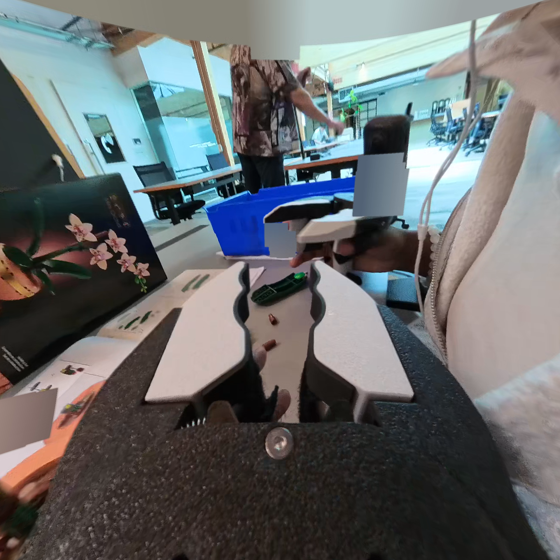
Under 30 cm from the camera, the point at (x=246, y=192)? No.
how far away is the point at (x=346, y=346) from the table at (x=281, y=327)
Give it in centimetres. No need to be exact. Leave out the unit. 20
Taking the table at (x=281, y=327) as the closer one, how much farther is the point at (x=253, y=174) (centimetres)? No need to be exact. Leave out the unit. 155
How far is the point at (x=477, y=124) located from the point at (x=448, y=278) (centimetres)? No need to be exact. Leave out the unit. 646
